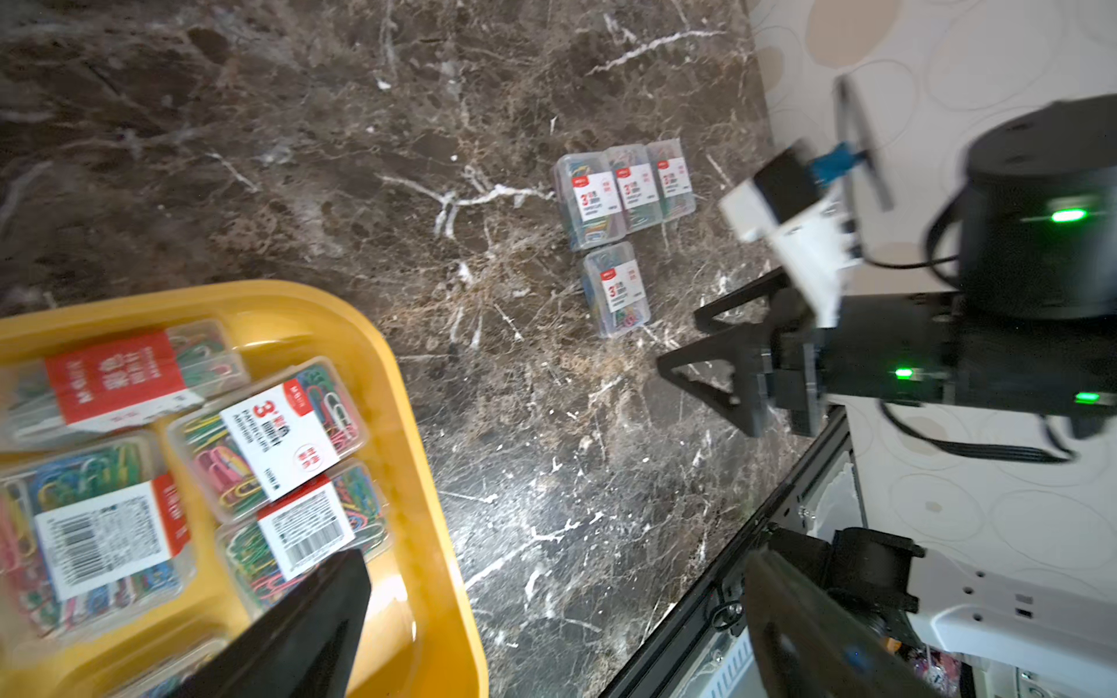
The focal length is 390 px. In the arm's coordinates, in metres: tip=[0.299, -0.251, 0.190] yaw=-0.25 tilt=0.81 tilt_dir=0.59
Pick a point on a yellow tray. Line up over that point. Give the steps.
Yellow tray: pixel (420, 655)
Spot straight below the gripper: (418, 483)
Error right in the image ≈ 0.019 m
Error up in the image ≈ -0.104 m
Image right, in the arm's axes = (cos(yaw), sin(yaw)) = (cos(-0.25), sin(-0.25)) = (0.969, -0.247)
Image up, in the arm's axes = (-sin(yaw), cos(yaw)) = (0.247, 0.969)
Move = error right × image right + error up × image up = 0.019 × (0.969, -0.247) + (-0.104) × (0.247, 0.969) = (-0.007, -0.105) m
New position = tip + move = (0.299, -0.251) + (-0.007, -0.105) = (0.292, -0.356) m
Length of the move = √((-0.007)² + (-0.105)²) = 0.105 m
Already lined up (within 0.02 m)? 0.105 ≥ 0.02, so no
